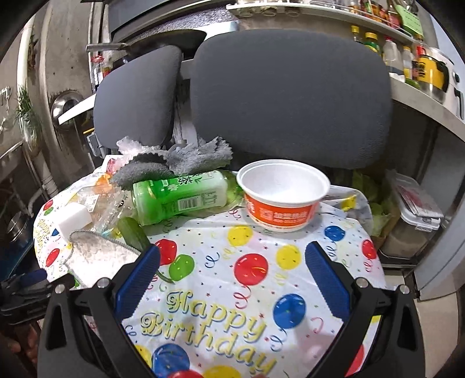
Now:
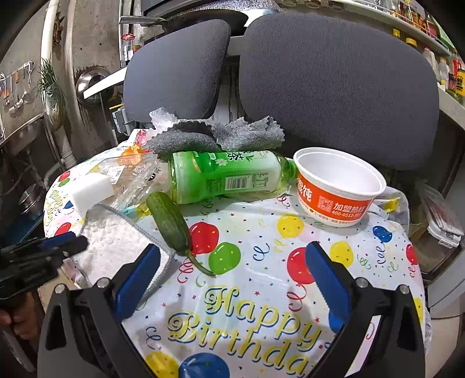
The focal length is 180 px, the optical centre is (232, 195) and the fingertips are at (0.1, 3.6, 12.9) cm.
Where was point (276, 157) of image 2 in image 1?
[222, 176]
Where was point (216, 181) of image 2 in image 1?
[169, 204]
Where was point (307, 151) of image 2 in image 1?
[253, 166]
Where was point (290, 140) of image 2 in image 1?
[241, 154]
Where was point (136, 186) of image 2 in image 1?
[109, 212]
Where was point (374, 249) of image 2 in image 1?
[325, 248]
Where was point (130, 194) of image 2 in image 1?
[105, 220]
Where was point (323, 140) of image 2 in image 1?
[271, 152]
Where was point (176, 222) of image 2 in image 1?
[139, 242]
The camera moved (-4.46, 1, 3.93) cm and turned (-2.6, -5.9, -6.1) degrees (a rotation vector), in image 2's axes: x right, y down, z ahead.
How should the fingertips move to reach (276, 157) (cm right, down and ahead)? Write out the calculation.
In image 1: (222, 176)
Lens distortion: small
Without the rotation = (222, 176) rotated by (2.6, 5.9, 6.1) degrees = (243, 168)
Parallax in x = 243 - 276 = -33 px
Pixels from centre = 243 - 232 = 11 px
Depth = (focal length * move right - pixels from centre * move ahead) / parallax = (180 * (-4.46) - 11 * 3.93) / (-33) = (-802.8 - 43.23) / (-33) = -846.03 / (-33) = 25.6 cm
Right of the camera ~ 6.5 cm
Down from the camera ~ -5.6 cm
Offset = (right, down, depth) - fingertips = (6.5, -5.6, 25.6) - (0.1, 3.6, 12.9) = (6.4, -9.2, 12.7) cm
Is that point where the fingertips would close? no
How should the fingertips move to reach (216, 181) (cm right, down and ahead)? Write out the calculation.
In image 1: (169, 204)
Lens distortion: too large to triangulate
Estimated depth ~ 21.7 cm
Right of the camera = (x - centre x) * depth / focal length = (216 - 232) * 21.7 / 180 = -1.9 cm
Down from the camera = (y - centre y) * depth / focal length = (181 - 195) * 21.7 / 180 = -1.7 cm
Offset = (right, down, depth) - fingertips = (-1.9, -1.7, 21.7) - (0.1, 3.6, 12.9) = (-2.0, -5.3, 8.8) cm
Is that point where the fingertips would close? no
